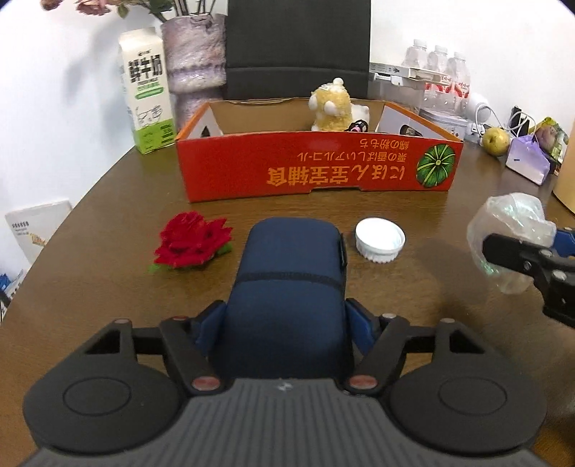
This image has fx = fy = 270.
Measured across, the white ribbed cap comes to 40mm.
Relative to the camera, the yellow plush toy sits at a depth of 333mm.
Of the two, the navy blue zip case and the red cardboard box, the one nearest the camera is the navy blue zip case.
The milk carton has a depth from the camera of 355mm.
